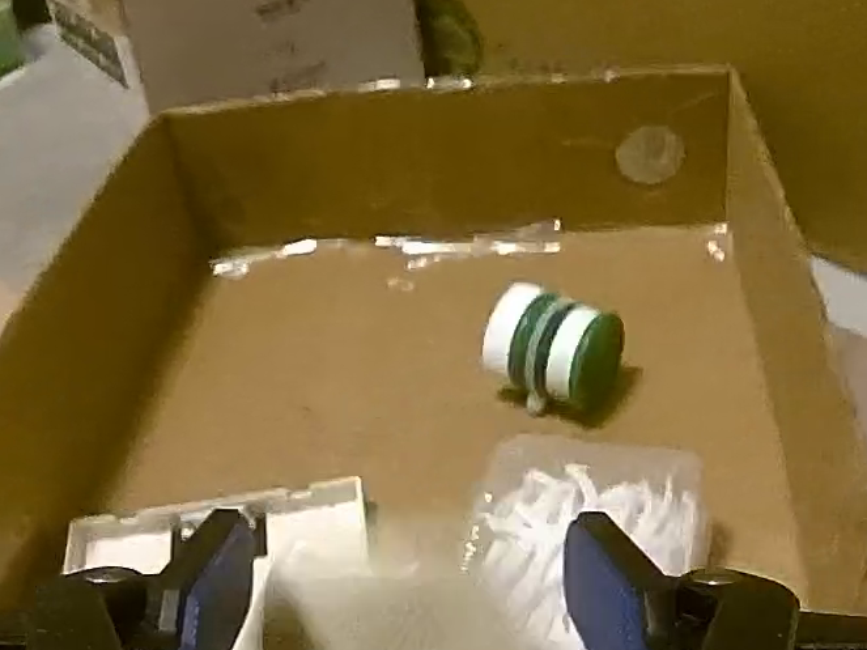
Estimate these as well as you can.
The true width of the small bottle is 4.2 centimeters.
